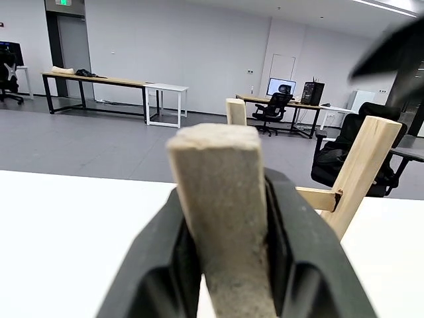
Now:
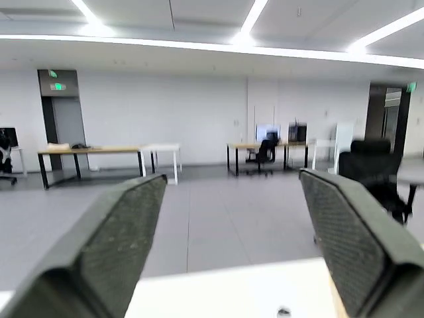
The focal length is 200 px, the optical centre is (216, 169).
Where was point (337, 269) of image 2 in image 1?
on the gripper
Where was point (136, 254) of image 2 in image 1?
on the gripper
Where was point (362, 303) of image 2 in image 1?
on the gripper
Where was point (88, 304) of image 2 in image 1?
on the gripper
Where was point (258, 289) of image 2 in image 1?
hidden
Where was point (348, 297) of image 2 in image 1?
on the gripper
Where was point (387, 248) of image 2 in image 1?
on the gripper
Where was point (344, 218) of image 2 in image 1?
on the gripper
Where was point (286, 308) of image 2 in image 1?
hidden
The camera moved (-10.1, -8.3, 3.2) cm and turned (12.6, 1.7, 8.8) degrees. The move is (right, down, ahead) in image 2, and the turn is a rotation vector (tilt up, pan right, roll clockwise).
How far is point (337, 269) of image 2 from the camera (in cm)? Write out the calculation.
In image 1: it moves with the camera, so can't triangulate
Depth by eye ≈ 6.6 cm
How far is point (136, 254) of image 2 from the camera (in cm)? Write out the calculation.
In image 1: it moves with the camera, so can't triangulate
Depth by eye ≈ 7.0 cm
